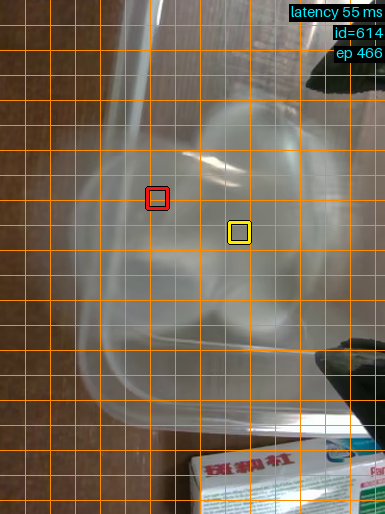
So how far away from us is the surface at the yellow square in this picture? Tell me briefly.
19.0 cm, roughly.
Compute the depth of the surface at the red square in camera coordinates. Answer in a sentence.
It's 17.9 cm away.
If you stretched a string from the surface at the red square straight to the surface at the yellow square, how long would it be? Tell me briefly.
Best guess: 4.3 cm.
